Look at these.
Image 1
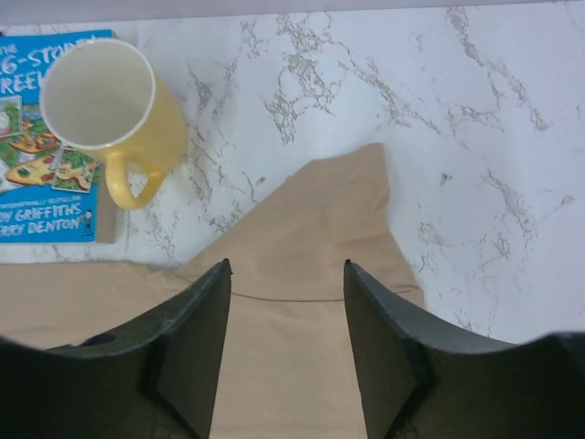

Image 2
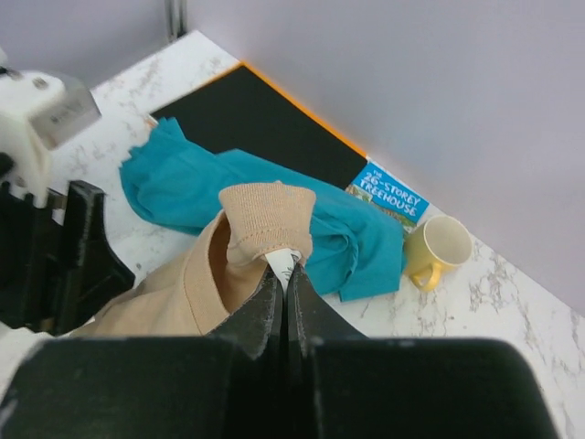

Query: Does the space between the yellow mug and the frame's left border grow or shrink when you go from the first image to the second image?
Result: grow
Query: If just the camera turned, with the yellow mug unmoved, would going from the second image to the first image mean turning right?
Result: yes
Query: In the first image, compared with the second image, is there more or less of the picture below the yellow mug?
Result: more
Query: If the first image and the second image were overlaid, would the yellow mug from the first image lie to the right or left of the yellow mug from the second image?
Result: left
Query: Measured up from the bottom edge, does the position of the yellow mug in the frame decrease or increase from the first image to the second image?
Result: decrease
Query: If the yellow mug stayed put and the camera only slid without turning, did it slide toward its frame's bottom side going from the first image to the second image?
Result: no
